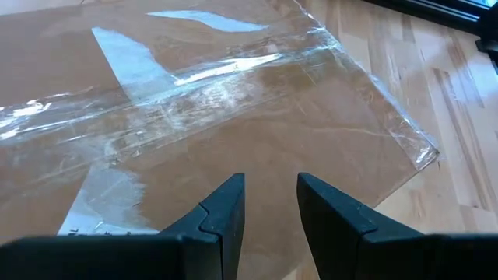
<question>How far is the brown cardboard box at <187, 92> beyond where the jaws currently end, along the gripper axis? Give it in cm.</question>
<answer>17.6 centimetres.</answer>
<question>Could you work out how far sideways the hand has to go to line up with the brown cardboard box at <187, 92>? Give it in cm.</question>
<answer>7.9 centimetres to the left.</answer>
